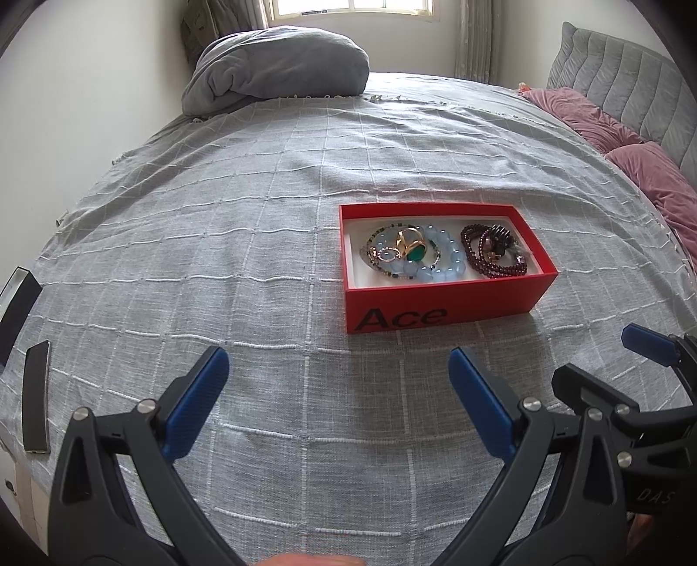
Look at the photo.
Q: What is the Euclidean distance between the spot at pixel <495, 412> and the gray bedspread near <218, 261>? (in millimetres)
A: My estimate is 279mm.
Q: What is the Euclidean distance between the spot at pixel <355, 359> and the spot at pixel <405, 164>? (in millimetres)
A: My estimate is 311mm.
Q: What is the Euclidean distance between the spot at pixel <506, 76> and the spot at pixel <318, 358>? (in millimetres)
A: My estimate is 2738mm.
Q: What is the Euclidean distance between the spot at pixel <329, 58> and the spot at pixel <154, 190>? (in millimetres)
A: My estimate is 612mm.
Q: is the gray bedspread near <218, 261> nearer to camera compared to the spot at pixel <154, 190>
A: Yep.
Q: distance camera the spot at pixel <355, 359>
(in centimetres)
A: The depth is 19.7cm.
